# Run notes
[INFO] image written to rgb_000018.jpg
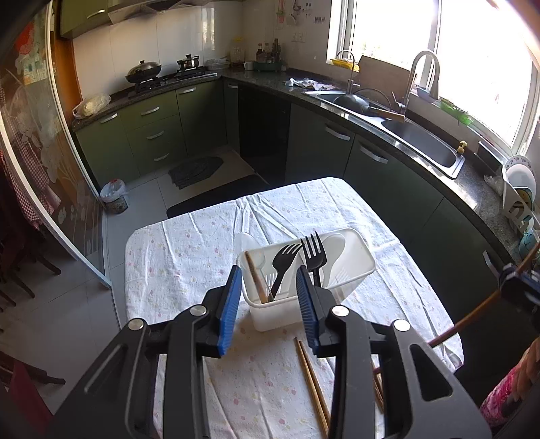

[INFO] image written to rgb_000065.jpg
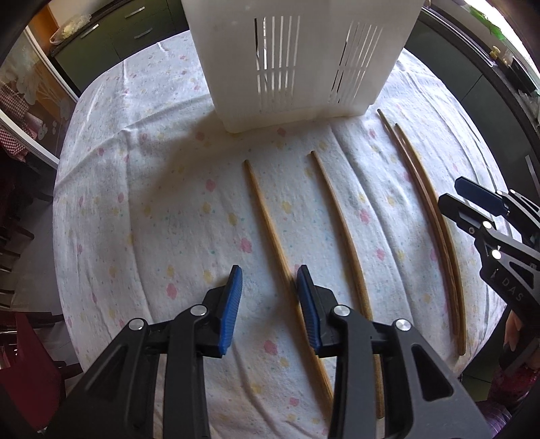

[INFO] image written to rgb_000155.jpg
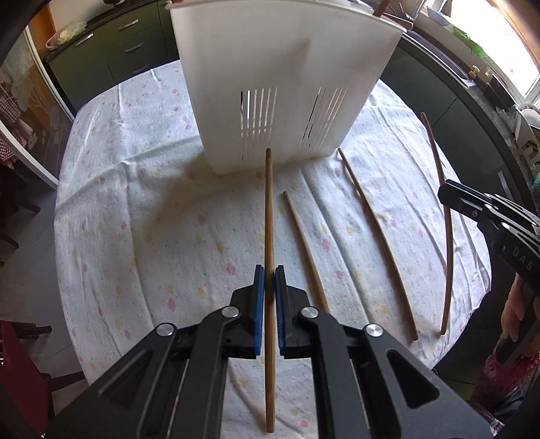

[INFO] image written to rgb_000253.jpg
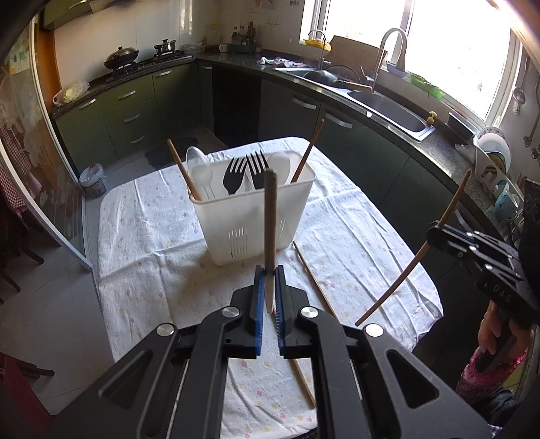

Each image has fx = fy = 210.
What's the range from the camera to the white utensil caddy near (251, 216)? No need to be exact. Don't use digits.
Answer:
Twenty-four centimetres.
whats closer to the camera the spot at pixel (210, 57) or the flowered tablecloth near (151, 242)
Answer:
The flowered tablecloth near (151, 242).
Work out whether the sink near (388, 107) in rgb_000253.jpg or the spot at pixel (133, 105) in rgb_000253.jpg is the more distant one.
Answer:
The spot at pixel (133, 105) in rgb_000253.jpg.
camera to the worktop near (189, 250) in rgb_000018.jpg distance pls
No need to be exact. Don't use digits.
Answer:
Thirty-nine centimetres.
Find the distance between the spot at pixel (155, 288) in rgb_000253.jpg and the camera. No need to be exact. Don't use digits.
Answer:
Twenty-eight centimetres.
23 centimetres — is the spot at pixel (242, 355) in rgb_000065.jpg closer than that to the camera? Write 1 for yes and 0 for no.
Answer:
1
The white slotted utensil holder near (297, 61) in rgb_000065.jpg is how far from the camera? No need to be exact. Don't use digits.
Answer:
Nine centimetres.
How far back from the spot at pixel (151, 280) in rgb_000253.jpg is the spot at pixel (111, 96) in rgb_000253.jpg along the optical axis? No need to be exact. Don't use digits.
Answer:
Seventy-one centimetres.
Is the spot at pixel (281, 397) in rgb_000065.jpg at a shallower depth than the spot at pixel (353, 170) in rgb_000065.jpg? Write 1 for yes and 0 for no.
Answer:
1
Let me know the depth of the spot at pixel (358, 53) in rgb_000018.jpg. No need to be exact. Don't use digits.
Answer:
One hundred centimetres.
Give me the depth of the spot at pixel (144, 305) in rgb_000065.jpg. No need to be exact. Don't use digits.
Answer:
Twelve centimetres.
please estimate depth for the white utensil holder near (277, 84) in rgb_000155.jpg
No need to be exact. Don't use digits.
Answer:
Eleven centimetres.
